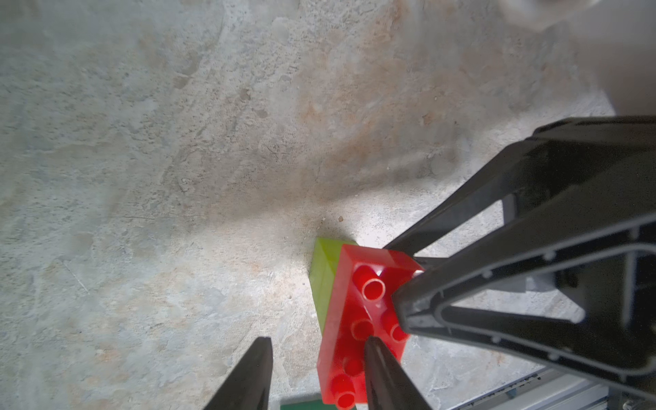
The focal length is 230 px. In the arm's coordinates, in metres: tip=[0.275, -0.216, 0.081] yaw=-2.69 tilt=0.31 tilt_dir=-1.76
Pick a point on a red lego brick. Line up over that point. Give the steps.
Red lego brick: at (372, 271)
Going straight down, the gripper lands at: (315, 328)
Offset right in the picture ≈ 0.020 m
Offset up in the picture ≈ 0.030 m
Picture right, in the arm's axes = (cos(yaw), sin(yaw)) = (cos(-2.69), sin(-2.69)) = (-0.900, -0.436)
Picture up, in the arm's axes = (-sin(yaw), cos(yaw)) = (0.436, -0.900)
Move = offset right × picture right + offset up × picture up = 0.020 × (-0.900, -0.436) + 0.030 × (0.436, -0.900) = (-0.005, -0.036) m
Target = tip + move = (0.275, -0.216) + (-0.005, -0.036) = (0.270, -0.252) m
Distance to move = √((-0.005)² + (-0.036)²) = 0.036 m
Lined up before the move (within 0.02 m)? 0.036 ≥ 0.02, so no
